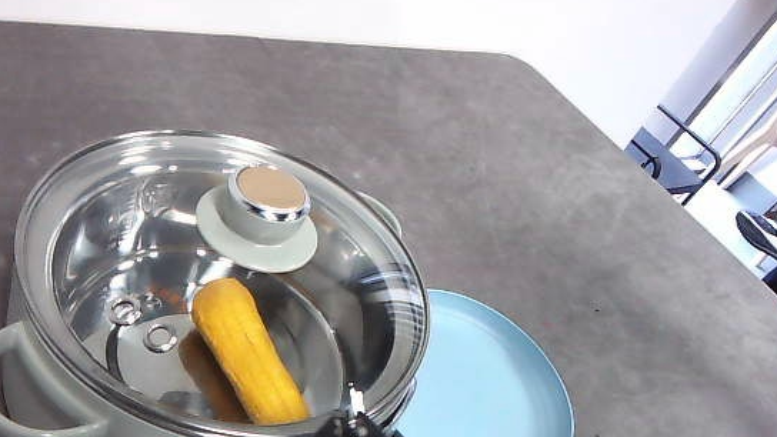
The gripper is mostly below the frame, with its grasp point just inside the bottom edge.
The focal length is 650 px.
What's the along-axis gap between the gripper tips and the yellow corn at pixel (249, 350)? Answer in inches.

Approximately 10.1 inches.

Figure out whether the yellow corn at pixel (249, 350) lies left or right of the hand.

The yellow corn at pixel (249, 350)? left.

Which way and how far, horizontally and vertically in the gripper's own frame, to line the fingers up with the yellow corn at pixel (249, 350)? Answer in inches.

Go 2.5 inches left and 4.0 inches down.

